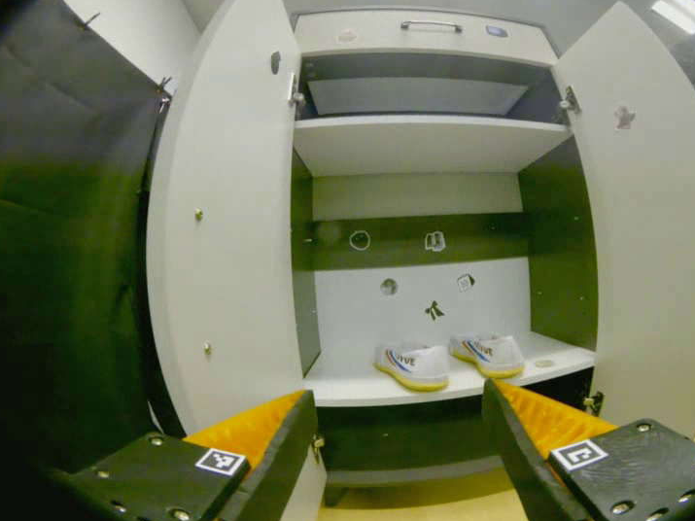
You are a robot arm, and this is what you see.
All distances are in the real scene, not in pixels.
The straight-line distance between the spot at (281, 402) and the spot at (428, 255) is 24.3 inches.
Of the spot at (601, 111) and the spot at (594, 381), the more distant from the viewpoint is the spot at (594, 381).
Relative to the camera, the spot at (281, 402) sits at a depth of 5.4 inches.
